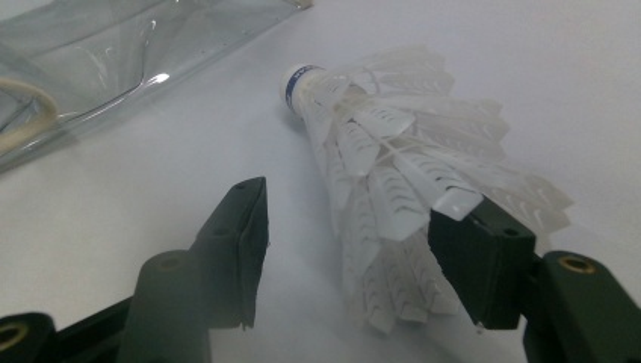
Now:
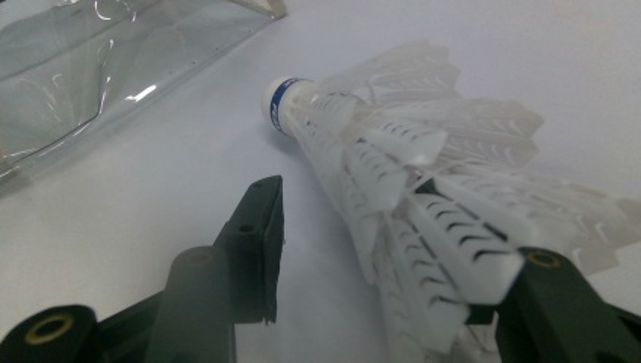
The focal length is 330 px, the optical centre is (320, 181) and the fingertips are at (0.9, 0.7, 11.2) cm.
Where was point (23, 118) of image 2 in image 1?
[75, 83]
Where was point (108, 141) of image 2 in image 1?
[146, 109]
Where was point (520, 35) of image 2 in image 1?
[526, 37]
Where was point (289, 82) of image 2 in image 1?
[305, 69]
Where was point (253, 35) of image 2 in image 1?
[279, 23]
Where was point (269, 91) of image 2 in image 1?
[287, 75]
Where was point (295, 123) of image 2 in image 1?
[304, 103]
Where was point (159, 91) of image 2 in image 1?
[192, 68]
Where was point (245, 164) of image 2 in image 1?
[259, 139]
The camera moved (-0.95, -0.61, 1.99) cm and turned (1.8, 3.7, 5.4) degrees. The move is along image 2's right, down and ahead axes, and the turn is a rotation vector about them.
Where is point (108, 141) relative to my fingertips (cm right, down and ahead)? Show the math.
Match in image 1: (146, 109)
Lens distortion: small
Without the rotation = (146, 109) rotated by (-1.8, -3.7, -5.4) degrees = (113, 135)
Shift in y = 135 - 141 = -6 px, too small to triangulate
Depth by eye ≈ 17.2 cm
Right of the camera ≈ -11.2 cm
Down from the camera ≈ -2.1 cm
Offset = (right, down, depth) - fingertips = (-11.2, -2.1, 17.2) - (0.9, 0.7, 11.2) = (-12.1, -2.8, 6.0) cm
If I closed now, would that point be between the fingertips? no
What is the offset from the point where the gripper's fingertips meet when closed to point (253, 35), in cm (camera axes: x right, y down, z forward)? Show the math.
Match in image 1: (279, 23)
Lens distortion: small
Without the rotation = (279, 23) rotated by (-1.8, -3.7, -5.4) degrees = (244, 39)
Shift in x = 244 - 253 = -9 px, too small to triangulate
Depth by eye ≈ 21.5 cm
Right of the camera = (x - centre x) × depth / focal length = (253 - 320) × 21.5 / 330 = -4.4 cm
Down from the camera = (y - centre y) × depth / focal length = (35 - 181) × 21.5 / 330 = -9.5 cm
Offset = (right, down, depth) - fingertips = (-4.4, -9.5, 21.5) - (0.9, 0.7, 11.2) = (-5.3, -10.2, 10.3) cm
If I closed now, would that point be between the fingertips? no
